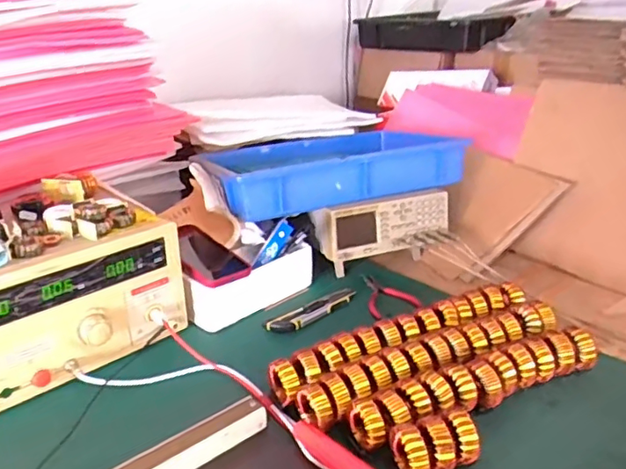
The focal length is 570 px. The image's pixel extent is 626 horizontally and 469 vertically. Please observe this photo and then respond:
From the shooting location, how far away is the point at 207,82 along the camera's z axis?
1.781 m

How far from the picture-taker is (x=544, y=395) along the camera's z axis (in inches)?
26.53

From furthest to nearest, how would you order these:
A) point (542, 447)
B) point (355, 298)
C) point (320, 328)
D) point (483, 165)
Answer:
point (483, 165) → point (355, 298) → point (320, 328) → point (542, 447)

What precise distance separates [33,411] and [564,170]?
3.685 ft

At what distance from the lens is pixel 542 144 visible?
127.9 cm

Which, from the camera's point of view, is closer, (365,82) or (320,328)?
(320,328)

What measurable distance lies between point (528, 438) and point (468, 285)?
36.3 cm

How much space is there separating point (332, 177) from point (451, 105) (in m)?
0.514

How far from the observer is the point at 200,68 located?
5.771 feet

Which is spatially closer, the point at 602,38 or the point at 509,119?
the point at 602,38

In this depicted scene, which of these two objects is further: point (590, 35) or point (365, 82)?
point (365, 82)

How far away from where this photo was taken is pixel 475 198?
1.029 m

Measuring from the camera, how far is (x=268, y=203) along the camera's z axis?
83.1 centimetres

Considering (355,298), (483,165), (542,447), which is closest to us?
(542,447)

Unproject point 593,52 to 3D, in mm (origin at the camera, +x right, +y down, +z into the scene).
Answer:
(447, -291, 926)

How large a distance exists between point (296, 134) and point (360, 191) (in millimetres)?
290

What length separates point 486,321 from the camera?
2.348 ft

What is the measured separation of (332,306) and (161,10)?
1.196m

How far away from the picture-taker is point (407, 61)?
5.031 ft

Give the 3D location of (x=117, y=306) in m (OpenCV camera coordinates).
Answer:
(-0.245, 0.091, 0.706)

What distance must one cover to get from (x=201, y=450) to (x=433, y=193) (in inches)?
22.01

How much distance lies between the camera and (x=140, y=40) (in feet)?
2.861

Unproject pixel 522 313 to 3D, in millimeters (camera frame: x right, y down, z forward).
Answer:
(265, 101, 732)
